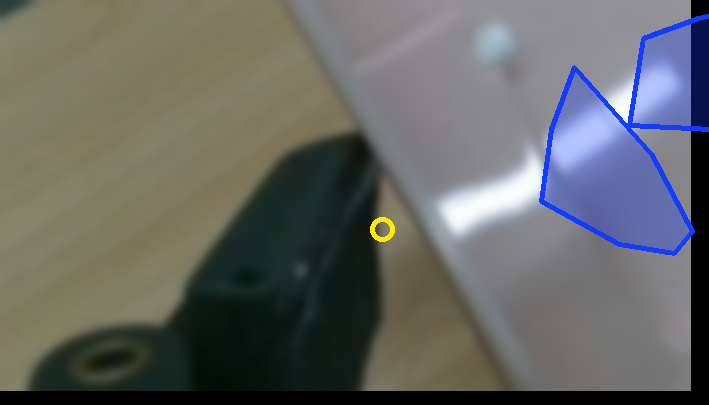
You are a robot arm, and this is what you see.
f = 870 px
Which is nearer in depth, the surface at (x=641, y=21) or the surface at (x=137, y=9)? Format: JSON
{"estimate": "surface at (x=641, y=21)"}
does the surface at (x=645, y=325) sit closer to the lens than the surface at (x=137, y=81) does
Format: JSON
{"estimate": true}
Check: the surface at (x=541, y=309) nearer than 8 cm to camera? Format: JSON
{"estimate": false}
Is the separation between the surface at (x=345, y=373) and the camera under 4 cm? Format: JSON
{"estimate": false}
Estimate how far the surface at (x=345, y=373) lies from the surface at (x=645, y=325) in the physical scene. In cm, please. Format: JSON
{"estimate_cm": 7.0}
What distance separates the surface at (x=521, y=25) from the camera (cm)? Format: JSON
{"estimate_cm": 15.1}
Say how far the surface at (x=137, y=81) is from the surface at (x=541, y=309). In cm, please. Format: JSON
{"estimate_cm": 20.4}
